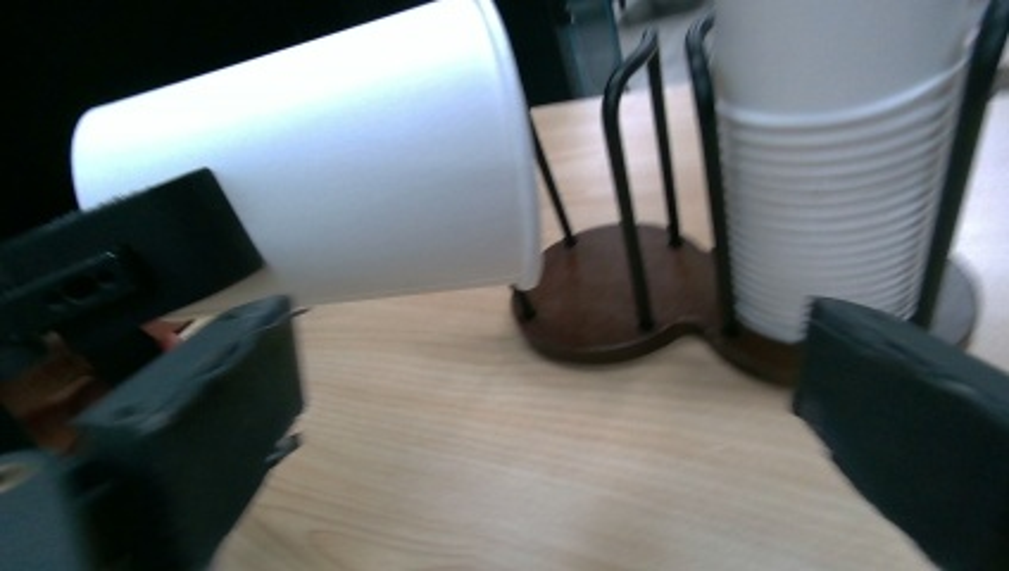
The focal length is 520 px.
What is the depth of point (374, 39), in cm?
11.2
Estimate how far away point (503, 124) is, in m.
0.107
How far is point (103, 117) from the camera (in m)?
0.116
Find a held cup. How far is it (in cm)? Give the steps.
Position in the image: (322, 167)
Endpoints: (72, 175), (532, 141)
Size in the image = sqrt((532 - 72)^2 + (175 - 141)^2) = 461 px
Real size: about 10.0 cm
Depth = focal length * real size / size in the image = 520 * 10.0 / 461 = 11.3 cm
